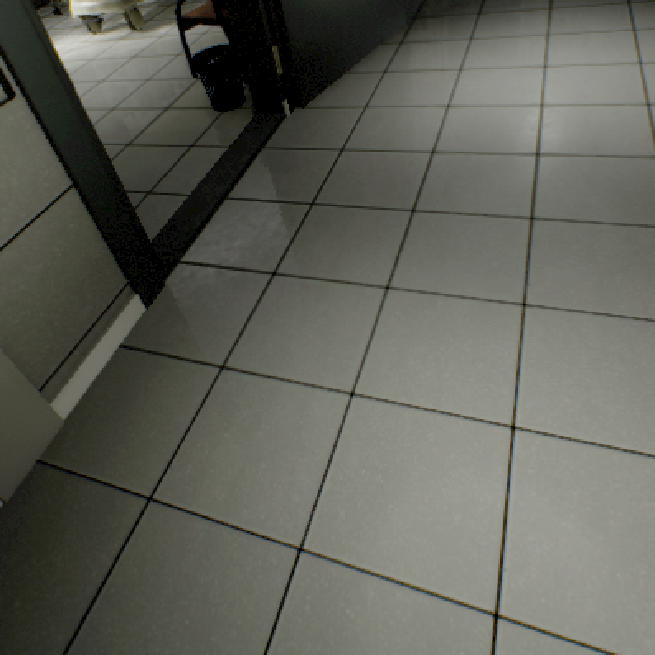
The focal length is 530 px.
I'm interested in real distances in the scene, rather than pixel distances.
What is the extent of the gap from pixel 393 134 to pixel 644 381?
1808mm

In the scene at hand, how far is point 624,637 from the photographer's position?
1315mm

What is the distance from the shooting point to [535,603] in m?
1.38

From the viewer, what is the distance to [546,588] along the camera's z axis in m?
1.39

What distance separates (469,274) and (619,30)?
2.47m

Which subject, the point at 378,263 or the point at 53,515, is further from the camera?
the point at 378,263

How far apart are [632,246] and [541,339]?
596 mm

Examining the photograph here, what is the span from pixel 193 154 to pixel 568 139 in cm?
208

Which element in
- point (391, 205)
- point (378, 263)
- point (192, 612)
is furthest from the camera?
point (391, 205)

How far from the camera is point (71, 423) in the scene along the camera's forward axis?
6.29ft

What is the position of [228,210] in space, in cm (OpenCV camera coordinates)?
(-51, -61, 263)

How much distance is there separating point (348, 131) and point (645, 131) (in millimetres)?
1495

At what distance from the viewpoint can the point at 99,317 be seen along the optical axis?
79.6 inches

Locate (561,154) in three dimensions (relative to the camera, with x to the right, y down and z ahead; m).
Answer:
(1.12, -0.84, 2.50)

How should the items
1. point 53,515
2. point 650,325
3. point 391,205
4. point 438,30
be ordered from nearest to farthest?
1. point 53,515
2. point 650,325
3. point 391,205
4. point 438,30

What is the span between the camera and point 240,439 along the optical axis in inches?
69.8

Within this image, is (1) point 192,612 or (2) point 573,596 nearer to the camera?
(2) point 573,596

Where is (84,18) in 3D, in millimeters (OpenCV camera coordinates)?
(-2567, -3258, 5046)

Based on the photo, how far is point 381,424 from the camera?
5.68 ft

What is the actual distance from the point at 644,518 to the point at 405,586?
0.63 meters

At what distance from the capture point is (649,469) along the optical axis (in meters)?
1.53

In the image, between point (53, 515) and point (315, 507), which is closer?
point (315, 507)

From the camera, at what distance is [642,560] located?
140 cm
